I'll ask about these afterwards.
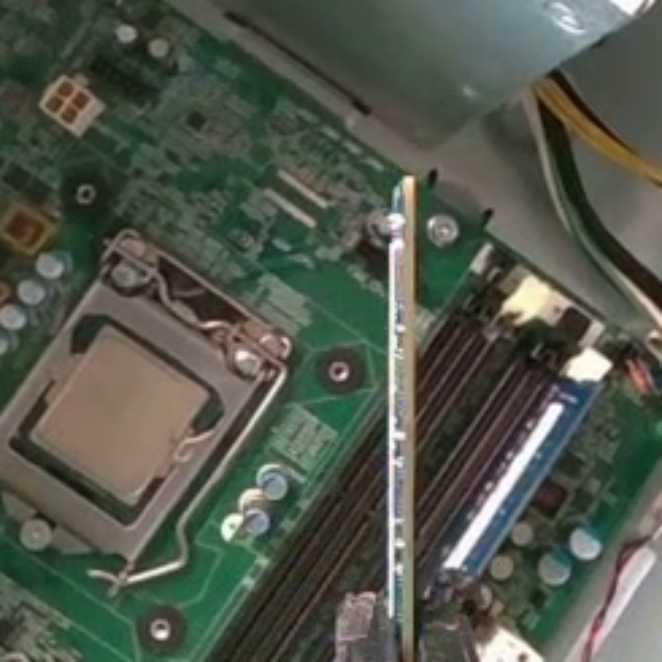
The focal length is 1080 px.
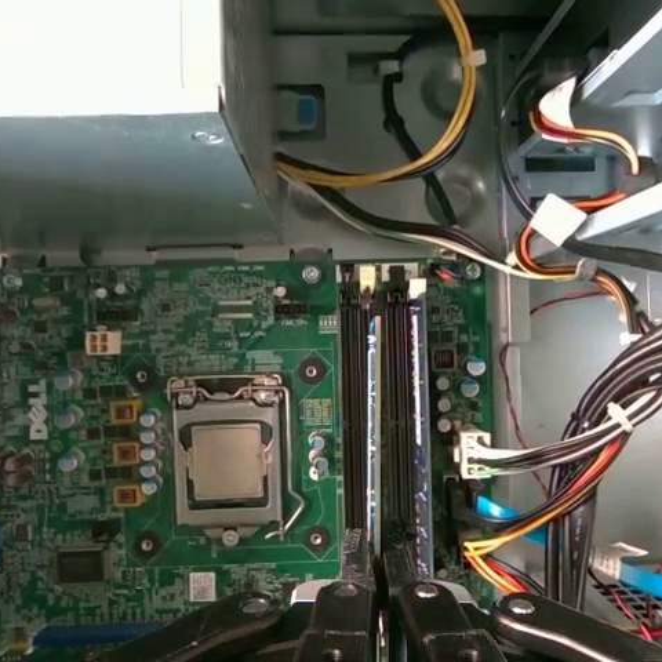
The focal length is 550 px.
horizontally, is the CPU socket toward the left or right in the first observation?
left
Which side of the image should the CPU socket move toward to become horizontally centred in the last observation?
right
